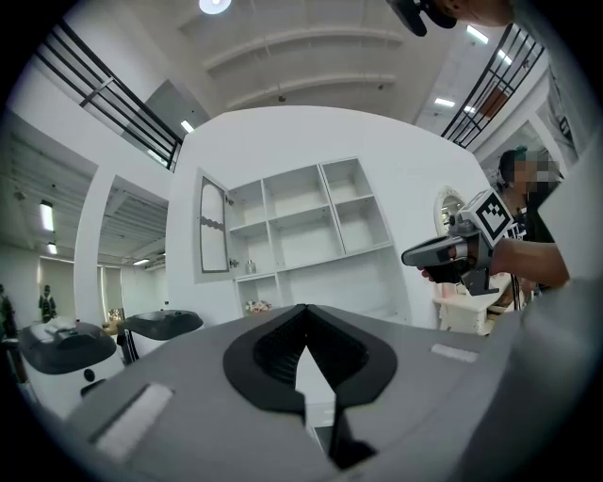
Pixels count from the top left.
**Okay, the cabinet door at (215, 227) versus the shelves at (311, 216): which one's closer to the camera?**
the cabinet door

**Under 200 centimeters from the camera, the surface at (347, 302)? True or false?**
true

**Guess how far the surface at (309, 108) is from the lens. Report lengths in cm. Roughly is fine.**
135 centimeters

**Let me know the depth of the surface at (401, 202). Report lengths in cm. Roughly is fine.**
102 centimeters

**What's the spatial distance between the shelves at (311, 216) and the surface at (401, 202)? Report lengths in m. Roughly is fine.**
0.78 meters

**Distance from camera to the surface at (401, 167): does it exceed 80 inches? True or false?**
false

